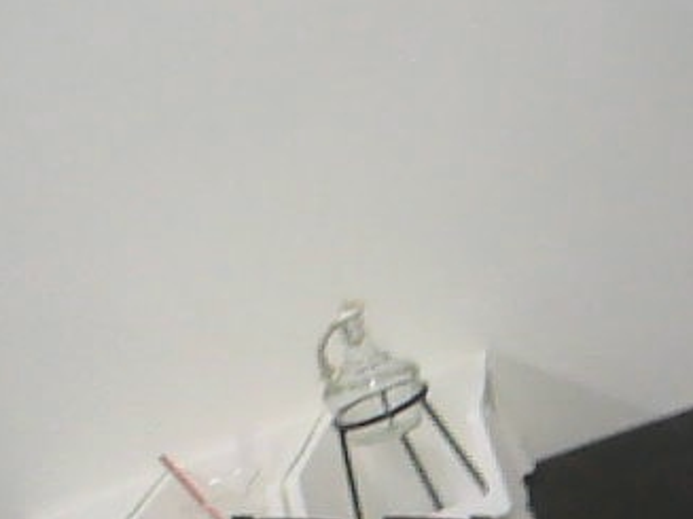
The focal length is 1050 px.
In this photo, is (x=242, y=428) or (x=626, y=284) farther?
(x=242, y=428)

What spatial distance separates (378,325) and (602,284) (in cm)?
19.6

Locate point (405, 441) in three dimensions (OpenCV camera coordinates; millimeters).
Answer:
(48, 149, 846)

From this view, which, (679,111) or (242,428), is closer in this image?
(679,111)

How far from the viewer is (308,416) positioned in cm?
94.6

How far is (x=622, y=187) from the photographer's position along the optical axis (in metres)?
0.873

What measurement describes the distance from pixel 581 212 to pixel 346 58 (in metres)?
0.236

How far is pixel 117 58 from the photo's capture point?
0.919 m

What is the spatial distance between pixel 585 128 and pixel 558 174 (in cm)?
4.4

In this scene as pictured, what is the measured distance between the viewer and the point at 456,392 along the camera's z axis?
0.885 meters

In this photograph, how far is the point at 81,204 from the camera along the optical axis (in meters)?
0.944

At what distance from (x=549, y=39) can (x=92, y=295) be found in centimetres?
45.9

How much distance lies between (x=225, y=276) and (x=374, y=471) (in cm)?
23.0

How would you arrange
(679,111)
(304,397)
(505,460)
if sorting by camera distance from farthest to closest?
(304,397) > (679,111) > (505,460)

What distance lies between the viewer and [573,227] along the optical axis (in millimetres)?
884

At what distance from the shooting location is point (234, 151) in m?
0.917

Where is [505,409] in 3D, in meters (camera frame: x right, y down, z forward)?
(0.140, 0.133, 0.917)

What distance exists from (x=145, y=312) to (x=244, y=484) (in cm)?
18.0

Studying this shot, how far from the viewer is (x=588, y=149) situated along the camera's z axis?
0.873 metres

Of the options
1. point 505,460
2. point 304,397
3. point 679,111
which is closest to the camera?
point 505,460

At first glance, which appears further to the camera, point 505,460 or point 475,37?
point 475,37

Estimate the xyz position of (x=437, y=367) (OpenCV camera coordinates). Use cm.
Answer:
(8.1, 9.6, 92.2)

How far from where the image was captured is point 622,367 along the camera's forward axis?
0.897m
